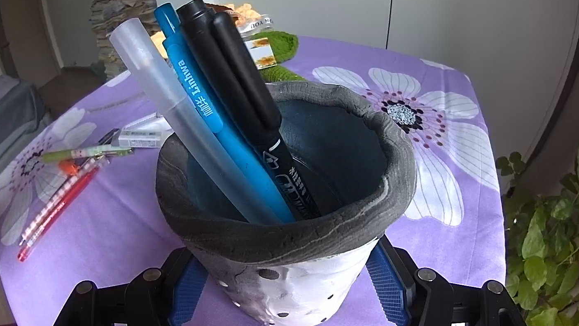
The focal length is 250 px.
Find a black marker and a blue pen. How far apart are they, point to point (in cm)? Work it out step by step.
Black marker: at (243, 98), depth ~ 6.5 cm
Blue pen: at (206, 106), depth ~ 6.6 cm
Difference in the image plane ~ 1.1 cm
Depth difference = 6.6 - 6.5 = 0.1 cm
Total distance = sqrt(difference in the image plane**2 + depth difference**2) = sqrt(1.1**2 + 0.1**2) = 1.1 cm
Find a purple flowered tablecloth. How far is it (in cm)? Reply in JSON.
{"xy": [449, 164], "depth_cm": 19.3}
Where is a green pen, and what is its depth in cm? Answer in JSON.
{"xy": [82, 155], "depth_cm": 19.4}
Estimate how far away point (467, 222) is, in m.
0.149
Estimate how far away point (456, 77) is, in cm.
32.8
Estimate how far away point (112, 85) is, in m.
0.352
